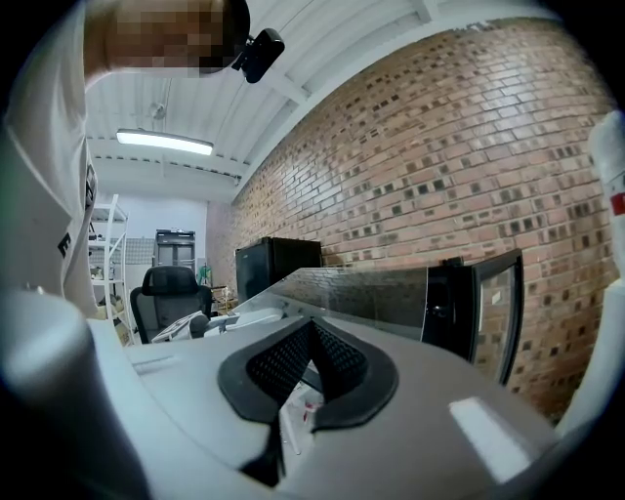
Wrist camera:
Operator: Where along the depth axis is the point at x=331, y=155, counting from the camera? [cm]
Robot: 87.3 cm.
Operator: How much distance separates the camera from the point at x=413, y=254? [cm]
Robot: 55.0 cm.
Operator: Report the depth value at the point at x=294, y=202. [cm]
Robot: 113.4 cm.
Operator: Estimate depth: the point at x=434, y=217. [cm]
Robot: 49.1 cm.
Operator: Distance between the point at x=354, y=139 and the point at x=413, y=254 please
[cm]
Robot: 71.6 cm.
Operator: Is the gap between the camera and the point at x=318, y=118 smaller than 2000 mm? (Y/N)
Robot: Y.
